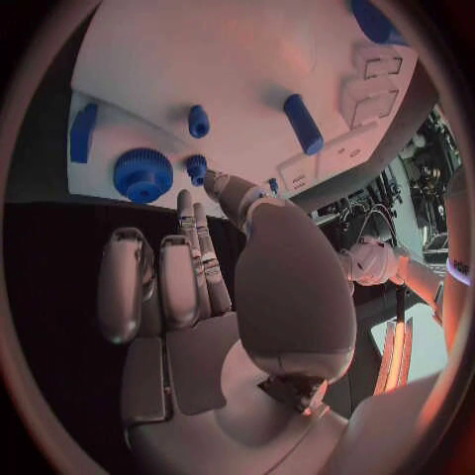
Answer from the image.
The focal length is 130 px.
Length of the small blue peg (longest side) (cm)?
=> 1.8cm
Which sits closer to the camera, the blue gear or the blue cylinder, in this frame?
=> the blue cylinder
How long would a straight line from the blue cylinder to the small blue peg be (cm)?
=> 7.0cm
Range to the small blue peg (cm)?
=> 6.7cm
